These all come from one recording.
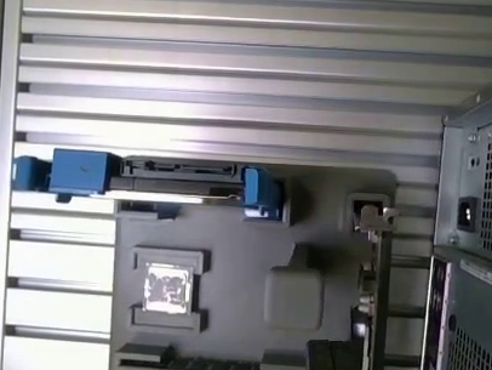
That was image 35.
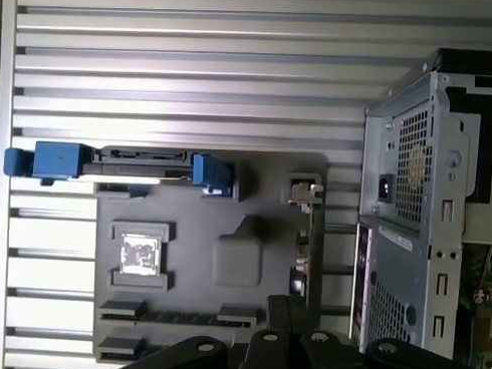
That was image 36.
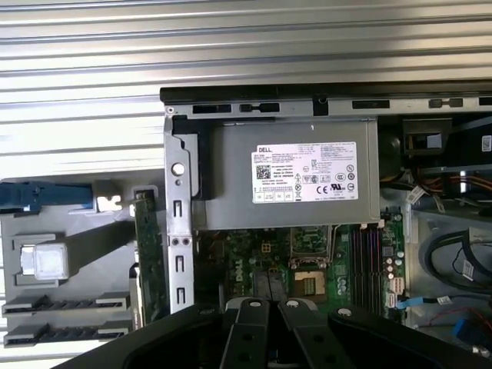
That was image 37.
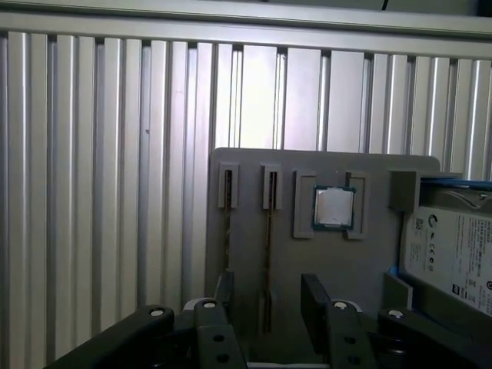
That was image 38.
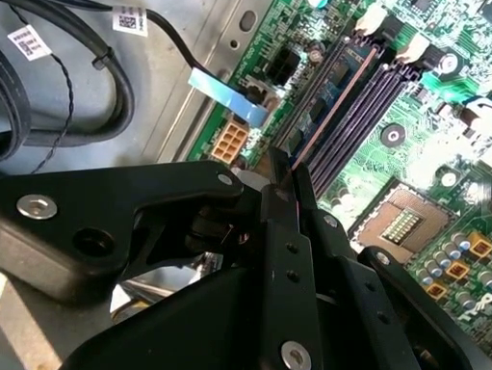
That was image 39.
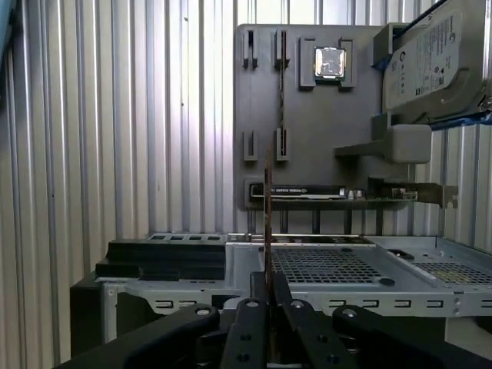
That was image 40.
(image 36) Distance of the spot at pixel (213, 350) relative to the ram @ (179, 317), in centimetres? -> 28.0
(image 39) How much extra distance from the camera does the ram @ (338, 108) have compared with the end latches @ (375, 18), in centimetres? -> 2.9
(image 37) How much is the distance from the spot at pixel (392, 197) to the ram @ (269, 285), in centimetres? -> 29.1
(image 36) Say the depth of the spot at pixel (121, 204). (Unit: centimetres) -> 37.8
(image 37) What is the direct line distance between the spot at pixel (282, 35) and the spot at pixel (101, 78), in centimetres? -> 23.2
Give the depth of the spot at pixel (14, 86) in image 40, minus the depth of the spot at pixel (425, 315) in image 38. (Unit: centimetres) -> 11.1
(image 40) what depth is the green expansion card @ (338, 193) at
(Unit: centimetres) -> 28.6
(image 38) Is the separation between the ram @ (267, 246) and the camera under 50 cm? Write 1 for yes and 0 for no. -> 1
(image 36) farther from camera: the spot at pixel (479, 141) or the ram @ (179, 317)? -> ram @ (179, 317)
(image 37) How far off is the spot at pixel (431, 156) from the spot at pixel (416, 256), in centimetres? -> 14.3
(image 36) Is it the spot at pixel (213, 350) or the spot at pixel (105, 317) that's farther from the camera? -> spot at pixel (105, 317)
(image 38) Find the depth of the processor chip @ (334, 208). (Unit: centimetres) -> 25.6
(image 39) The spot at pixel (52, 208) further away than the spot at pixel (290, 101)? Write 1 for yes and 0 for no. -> 0
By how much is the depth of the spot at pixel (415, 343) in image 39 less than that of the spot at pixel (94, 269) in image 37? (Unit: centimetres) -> 27.7
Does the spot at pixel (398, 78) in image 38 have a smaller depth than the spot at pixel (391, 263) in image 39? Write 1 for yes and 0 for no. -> 0
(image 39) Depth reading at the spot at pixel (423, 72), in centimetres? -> 15.0
